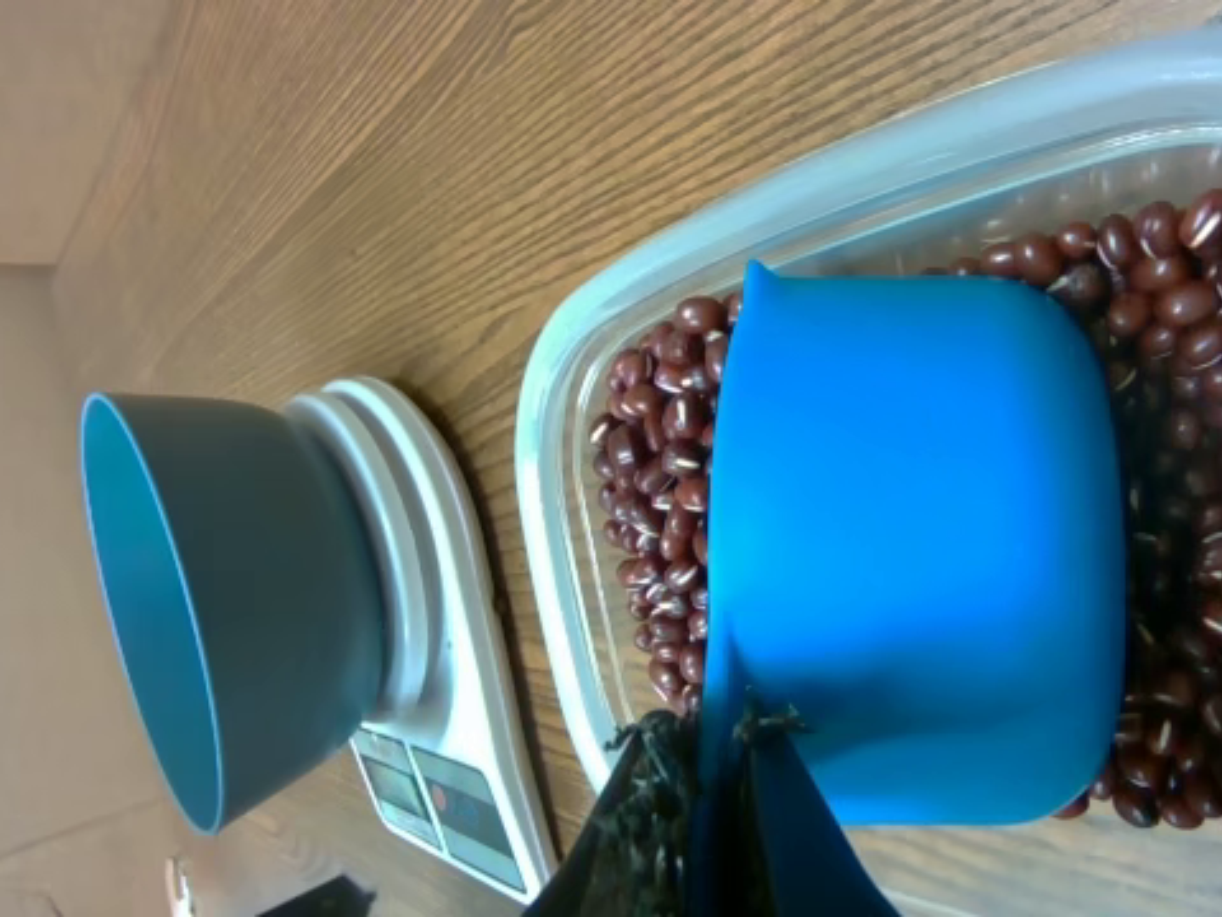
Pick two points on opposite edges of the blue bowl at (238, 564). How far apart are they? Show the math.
Physical size: about 13.7 cm
Opposite edges: (189, 398), (292, 777)
Size in the image = sqrt((292 - 189)^2 + (777 - 398)^2) = 393 px
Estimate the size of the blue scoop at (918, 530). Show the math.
Physical size: about 6.9 cm
Opposite edges: (909, 823), (927, 278)
Size in the image = sqrt((927 - 909)^2 + (823 - 278)^2) = 545 px
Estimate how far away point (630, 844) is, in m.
0.06
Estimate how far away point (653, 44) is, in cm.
22.2
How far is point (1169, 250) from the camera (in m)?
0.10
